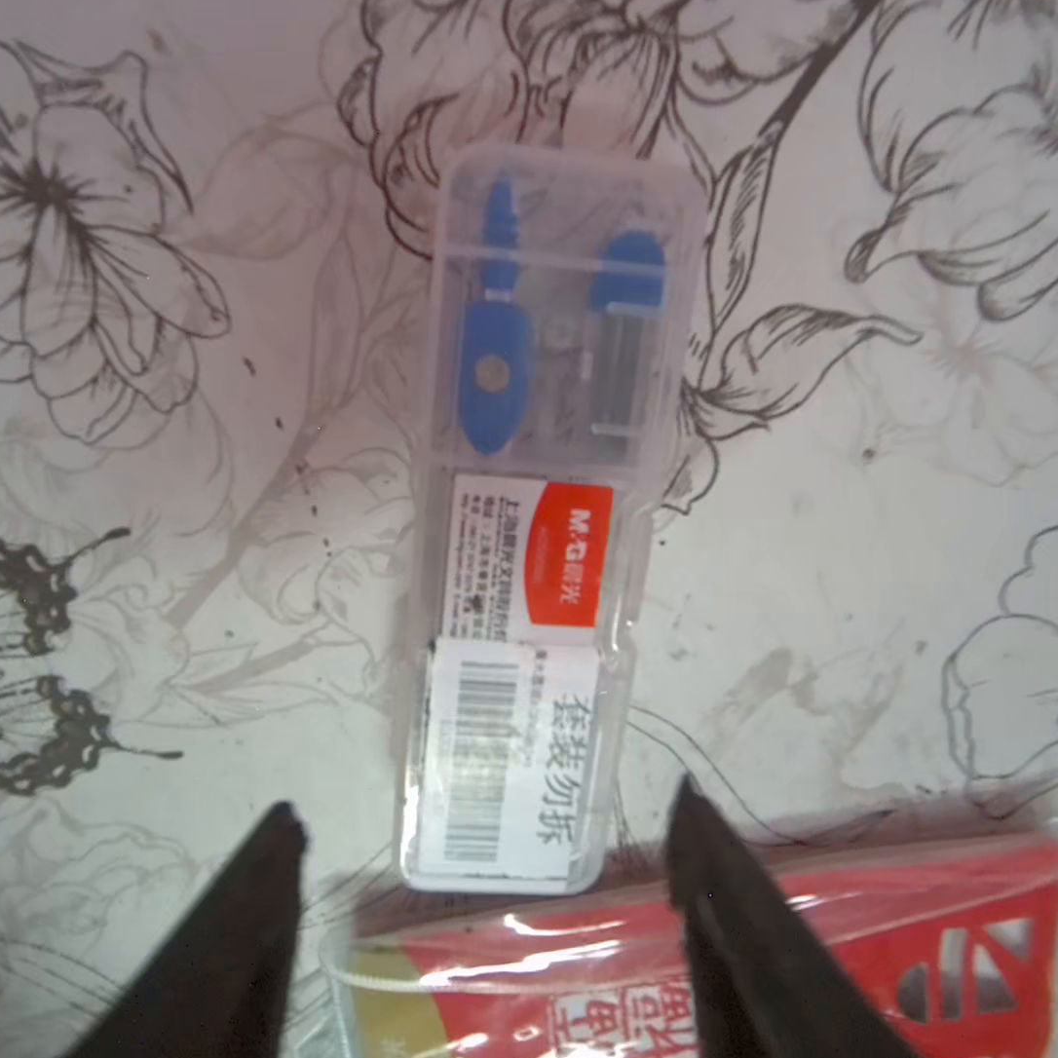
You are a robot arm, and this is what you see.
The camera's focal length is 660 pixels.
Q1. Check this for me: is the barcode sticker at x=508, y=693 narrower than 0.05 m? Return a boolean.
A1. true

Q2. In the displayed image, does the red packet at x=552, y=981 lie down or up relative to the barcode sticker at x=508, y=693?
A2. down

